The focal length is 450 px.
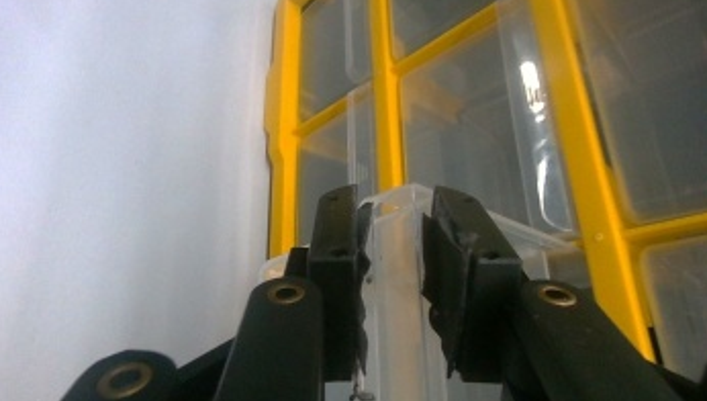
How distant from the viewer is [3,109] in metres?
0.22

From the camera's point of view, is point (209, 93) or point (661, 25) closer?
point (661, 25)

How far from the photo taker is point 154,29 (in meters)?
0.29

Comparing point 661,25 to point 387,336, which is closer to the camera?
point 387,336

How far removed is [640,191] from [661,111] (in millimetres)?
29

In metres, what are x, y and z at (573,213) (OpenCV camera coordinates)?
(0.080, 0.005, 0.161)

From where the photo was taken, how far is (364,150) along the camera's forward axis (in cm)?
24.8

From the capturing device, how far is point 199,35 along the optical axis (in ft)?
1.04

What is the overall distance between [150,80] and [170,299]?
13.8cm

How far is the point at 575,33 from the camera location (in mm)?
184

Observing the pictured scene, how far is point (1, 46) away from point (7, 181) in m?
0.07

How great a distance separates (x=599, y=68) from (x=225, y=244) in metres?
0.23

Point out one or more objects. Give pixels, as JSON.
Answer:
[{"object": "clear drawer", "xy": [399, 295]}]

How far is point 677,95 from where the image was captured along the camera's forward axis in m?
0.15

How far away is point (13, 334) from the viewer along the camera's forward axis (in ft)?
0.65

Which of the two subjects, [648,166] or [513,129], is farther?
[513,129]

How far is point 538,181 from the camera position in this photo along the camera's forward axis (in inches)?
6.63

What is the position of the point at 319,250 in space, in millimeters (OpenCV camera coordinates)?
(-6, 9, 82)
